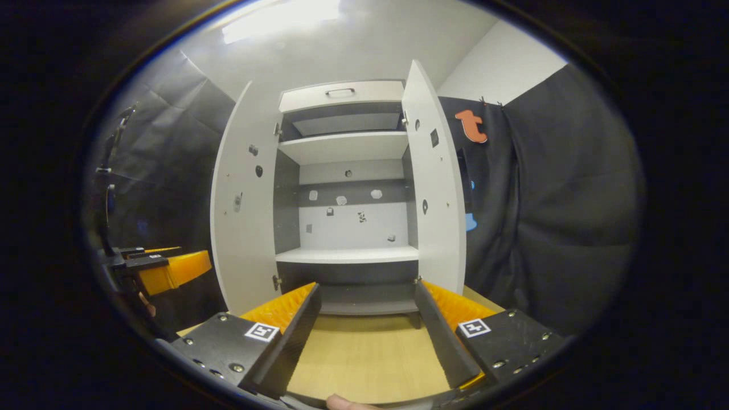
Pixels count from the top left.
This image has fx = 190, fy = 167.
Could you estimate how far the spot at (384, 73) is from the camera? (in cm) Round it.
166 cm

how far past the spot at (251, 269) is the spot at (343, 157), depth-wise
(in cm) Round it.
41 cm

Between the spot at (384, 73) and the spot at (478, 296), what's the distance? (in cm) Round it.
263 cm

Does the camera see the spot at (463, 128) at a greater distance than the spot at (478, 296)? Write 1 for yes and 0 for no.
1

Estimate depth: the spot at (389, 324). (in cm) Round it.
58 cm

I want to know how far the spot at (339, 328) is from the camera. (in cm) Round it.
56 cm

